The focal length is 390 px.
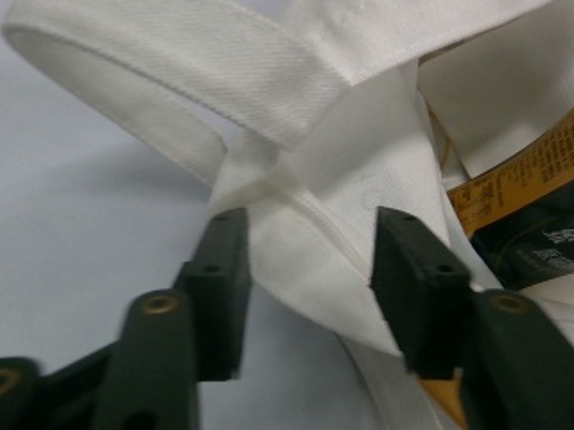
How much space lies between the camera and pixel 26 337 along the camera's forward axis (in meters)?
0.152

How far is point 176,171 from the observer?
19.3 centimetres

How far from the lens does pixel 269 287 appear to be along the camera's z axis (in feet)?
0.396

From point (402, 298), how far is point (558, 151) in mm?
89

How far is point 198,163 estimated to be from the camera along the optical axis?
172 millimetres

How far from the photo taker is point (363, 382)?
0.589ft

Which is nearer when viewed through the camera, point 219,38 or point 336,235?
point 219,38

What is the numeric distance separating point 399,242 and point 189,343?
0.048 metres

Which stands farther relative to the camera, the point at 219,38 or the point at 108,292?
the point at 108,292

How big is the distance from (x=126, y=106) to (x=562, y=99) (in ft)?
0.635

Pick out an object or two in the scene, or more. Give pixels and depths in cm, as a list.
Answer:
- bag (325,260): 12.8 cm

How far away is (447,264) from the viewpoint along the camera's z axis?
75 millimetres

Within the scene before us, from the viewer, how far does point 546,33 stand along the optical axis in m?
0.173

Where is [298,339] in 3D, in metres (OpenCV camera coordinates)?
(0.005, 0.058, 0.179)

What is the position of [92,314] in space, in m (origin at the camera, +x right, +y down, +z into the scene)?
(-0.083, 0.042, 0.161)

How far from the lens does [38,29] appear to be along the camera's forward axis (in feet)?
0.267

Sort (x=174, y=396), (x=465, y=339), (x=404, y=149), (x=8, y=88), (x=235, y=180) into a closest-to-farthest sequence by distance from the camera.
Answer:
(x=174, y=396)
(x=465, y=339)
(x=235, y=180)
(x=404, y=149)
(x=8, y=88)
